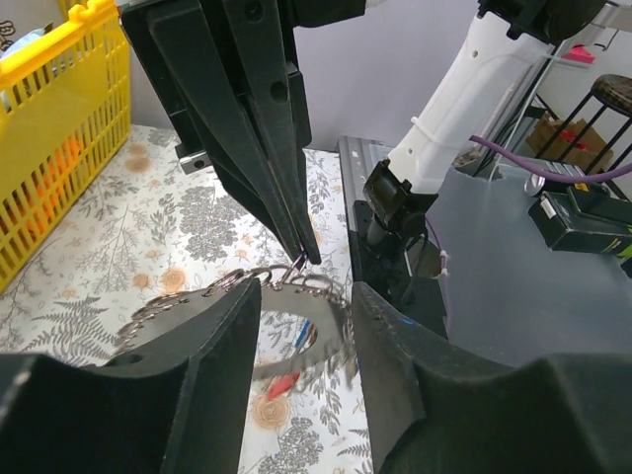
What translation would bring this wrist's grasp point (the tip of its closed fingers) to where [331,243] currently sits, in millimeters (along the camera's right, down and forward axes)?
(36, -14, 443)

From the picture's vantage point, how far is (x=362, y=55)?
66.8 centimetres

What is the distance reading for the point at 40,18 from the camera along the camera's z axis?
1.624 ft

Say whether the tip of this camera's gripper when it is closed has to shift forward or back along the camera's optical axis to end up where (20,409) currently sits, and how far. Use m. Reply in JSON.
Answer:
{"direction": "back", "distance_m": 0.118}

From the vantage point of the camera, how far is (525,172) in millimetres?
838

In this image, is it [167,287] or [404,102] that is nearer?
[167,287]

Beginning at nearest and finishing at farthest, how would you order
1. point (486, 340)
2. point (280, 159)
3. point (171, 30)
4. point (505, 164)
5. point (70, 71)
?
point (171, 30) → point (280, 159) → point (70, 71) → point (486, 340) → point (505, 164)

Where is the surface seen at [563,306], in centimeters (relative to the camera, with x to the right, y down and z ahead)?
(39.7, 10.3, 59.6)

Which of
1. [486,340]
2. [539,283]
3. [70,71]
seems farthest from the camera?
[539,283]

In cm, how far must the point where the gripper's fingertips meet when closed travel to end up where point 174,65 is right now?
10.2

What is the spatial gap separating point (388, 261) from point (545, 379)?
55.2 centimetres

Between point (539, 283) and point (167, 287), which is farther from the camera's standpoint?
point (539, 283)

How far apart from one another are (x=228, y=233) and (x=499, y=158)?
55.0 cm

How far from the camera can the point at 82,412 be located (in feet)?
0.101

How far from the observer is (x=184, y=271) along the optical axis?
51.0cm

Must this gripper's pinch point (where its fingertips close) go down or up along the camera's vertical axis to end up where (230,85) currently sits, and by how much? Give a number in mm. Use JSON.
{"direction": "up", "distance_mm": 85}

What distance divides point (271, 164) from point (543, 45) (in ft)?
1.075

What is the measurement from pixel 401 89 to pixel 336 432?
59.3cm

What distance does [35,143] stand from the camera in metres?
0.417

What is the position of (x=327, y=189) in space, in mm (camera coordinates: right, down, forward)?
(33, -90, 677)

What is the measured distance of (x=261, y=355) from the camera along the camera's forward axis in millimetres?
88

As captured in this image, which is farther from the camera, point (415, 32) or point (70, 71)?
point (415, 32)

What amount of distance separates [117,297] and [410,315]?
0.377m

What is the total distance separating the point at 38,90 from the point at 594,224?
2.726 ft

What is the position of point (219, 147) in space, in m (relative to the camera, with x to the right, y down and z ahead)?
(-0.045, -0.047, 0.195)

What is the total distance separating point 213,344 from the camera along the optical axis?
0.277 feet

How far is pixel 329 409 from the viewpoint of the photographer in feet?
1.391
